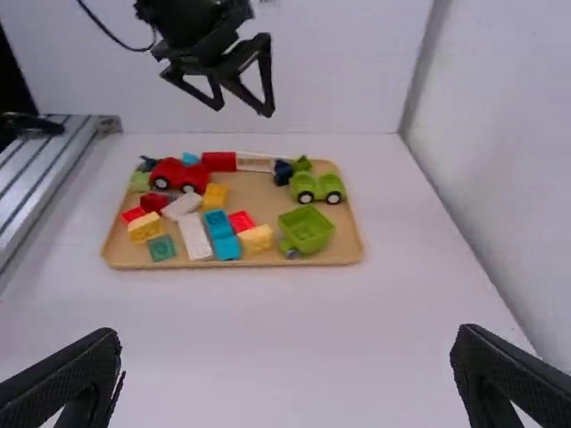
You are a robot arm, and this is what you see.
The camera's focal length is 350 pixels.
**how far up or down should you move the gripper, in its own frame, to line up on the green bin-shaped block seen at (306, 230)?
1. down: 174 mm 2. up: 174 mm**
1. down: 174 mm

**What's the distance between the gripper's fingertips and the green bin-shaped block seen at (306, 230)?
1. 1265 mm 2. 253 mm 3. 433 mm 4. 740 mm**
3. 433 mm

